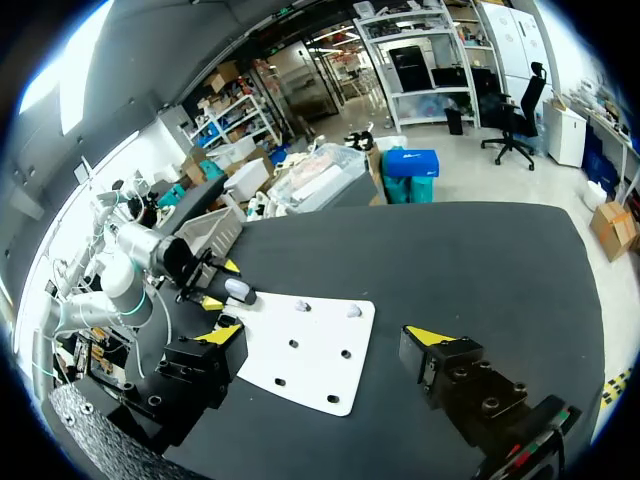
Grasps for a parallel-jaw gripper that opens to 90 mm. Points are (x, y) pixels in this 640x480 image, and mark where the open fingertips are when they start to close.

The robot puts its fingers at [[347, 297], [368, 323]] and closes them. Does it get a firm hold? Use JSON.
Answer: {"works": true}

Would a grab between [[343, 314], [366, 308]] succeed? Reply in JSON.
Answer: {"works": false, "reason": "slips"}

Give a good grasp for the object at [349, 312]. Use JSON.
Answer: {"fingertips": [[350, 322], [358, 301]]}

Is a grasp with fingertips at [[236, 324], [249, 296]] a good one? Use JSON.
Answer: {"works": false, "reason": "finger_hits_object"}

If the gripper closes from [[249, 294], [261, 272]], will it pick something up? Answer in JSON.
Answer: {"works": false, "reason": "finger_hits_object"}

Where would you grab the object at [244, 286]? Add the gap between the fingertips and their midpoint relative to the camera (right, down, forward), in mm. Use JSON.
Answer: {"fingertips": [[237, 305], [249, 283]], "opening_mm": 47, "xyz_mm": [-144, 78, 352]}

